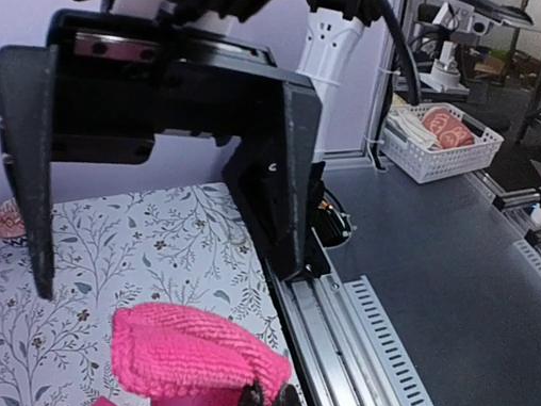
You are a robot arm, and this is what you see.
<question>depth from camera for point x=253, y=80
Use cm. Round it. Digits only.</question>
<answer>14</answer>
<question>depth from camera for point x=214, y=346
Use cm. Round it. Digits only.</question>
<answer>9</answer>
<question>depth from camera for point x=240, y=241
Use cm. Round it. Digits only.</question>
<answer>55</answer>
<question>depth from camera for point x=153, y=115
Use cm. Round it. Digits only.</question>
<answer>16</answer>
